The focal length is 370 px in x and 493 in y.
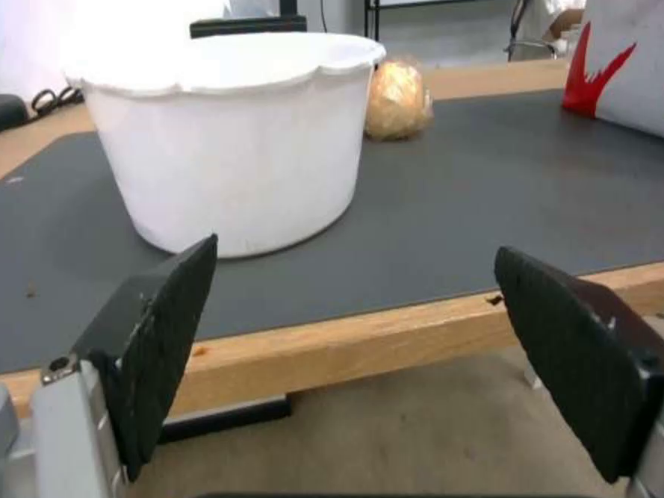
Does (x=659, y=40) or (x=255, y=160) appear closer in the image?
(x=255, y=160)

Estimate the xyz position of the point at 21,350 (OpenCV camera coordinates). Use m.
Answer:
(-0.169, 0.041, 0.190)

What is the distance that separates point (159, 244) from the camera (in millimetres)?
259

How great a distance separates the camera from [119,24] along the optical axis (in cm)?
69.3

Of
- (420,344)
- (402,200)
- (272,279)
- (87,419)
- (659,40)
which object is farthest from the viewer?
(659,40)

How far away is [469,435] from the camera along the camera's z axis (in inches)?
41.40

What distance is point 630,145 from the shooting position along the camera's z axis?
15.75 inches

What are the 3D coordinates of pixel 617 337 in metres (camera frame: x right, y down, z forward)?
(0.061, 0.014, 0.077)

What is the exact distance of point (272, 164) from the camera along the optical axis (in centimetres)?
23.0

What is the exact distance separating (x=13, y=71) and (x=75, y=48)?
12.4cm

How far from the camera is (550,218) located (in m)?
0.284

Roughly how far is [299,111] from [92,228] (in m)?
0.196

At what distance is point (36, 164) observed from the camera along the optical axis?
0.412m

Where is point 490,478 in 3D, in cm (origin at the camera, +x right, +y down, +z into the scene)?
(42.6, 46.2, 96.1)

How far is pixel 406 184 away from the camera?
340 millimetres

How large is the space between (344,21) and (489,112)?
2.467 metres

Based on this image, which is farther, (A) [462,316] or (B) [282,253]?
(B) [282,253]

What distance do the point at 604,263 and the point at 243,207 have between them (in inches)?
9.43

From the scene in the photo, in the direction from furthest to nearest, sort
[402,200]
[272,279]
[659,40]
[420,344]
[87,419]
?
[659,40], [402,200], [272,279], [420,344], [87,419]

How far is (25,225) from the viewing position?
0.298 metres

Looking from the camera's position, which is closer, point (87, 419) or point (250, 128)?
point (87, 419)

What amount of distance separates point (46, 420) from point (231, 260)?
0.618 ft

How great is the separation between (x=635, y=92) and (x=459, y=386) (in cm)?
91.3
